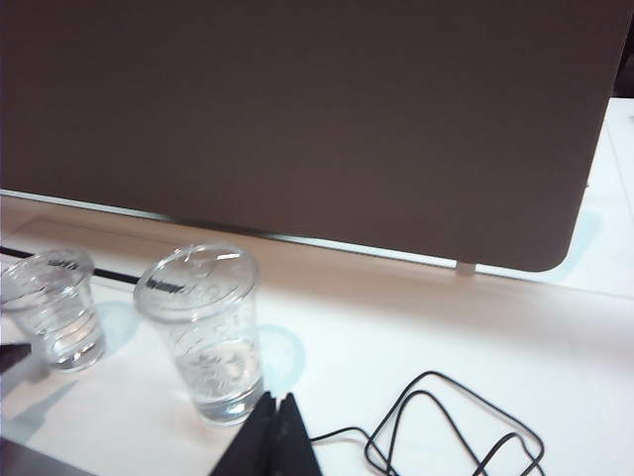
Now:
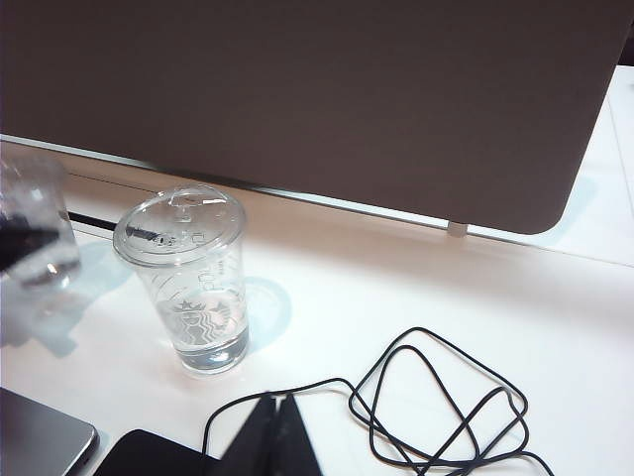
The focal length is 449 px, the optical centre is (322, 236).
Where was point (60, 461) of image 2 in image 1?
out of view
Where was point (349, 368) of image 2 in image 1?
[363, 416]
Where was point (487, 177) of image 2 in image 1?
[490, 218]
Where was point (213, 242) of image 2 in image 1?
[228, 296]
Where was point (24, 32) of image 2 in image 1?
[46, 100]
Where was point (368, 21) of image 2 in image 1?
[366, 81]
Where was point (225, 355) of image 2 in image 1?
[241, 406]
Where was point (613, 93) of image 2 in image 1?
[613, 126]
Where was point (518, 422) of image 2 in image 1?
[534, 469]
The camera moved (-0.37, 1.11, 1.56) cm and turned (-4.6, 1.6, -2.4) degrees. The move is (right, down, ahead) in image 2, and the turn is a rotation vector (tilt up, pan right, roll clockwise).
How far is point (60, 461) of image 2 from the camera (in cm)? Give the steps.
In image 1: out of view, so can't triangulate
Estimated depth ≈ 32.6 cm
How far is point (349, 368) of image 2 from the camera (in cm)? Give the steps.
In image 1: (363, 416)
Lens distortion: small
Corrected for the turn = (363, 416) rotated by (4.6, -1.6, 2.4) degrees = (343, 376)
Disparity in y = 376 − 368 = 8 px, too small to triangulate
Estimated depth ≈ 40.4 cm
